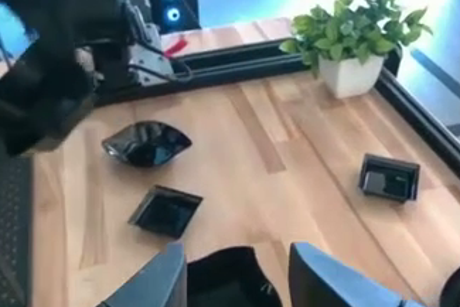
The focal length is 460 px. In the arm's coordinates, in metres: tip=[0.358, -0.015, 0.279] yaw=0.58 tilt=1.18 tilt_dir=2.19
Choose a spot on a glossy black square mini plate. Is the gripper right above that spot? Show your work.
Glossy black square mini plate: at (164, 214)
Going straight down, the gripper lands: below the picture
Error right in the picture ~ -0.082 m
Error up in the picture ~ 0.280 m
Picture right, in the arm's axes = (cos(yaw), sin(yaw)) = (cos(0.58), sin(0.58)) = (0.836, 0.548)
Picture up, in the arm's axes = (-sin(yaw), cos(yaw)) = (-0.548, 0.836)
Move = error right * picture right + error up * picture up = -0.082 * (0.836, 0.548) + 0.280 * (-0.548, 0.836) = (-0.222, 0.189) m
Target = tip + move = (0.358, -0.015) + (-0.222, 0.189) = (0.136, 0.174) m
Length of the move = sqrt((-0.222)**2 + 0.189**2) = 0.292 m
Lined up (within 0.02 m)? 0.292 >= 0.02, so no
